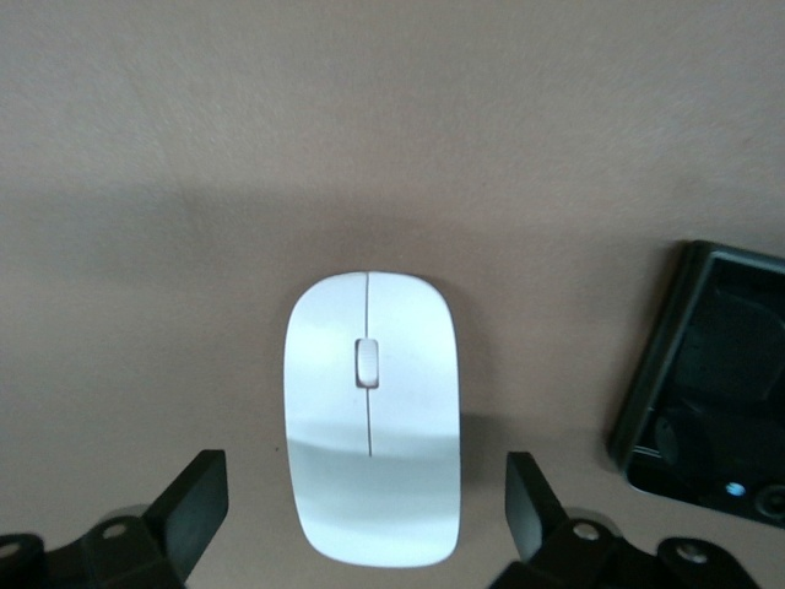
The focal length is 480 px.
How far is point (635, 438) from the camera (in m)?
0.152
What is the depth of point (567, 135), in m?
0.145
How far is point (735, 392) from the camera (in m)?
0.145
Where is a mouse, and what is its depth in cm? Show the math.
Location: (372, 404)
Opposite edges: (286, 421), (459, 418)
Size in the image = sqrt((459 - 286)^2 + (421 - 418)^2) = 173 px
True size ≈ 5.5 cm
Depth = focal length * true size / size in the image = 480 * 5.5 / 173 = 15.3 cm
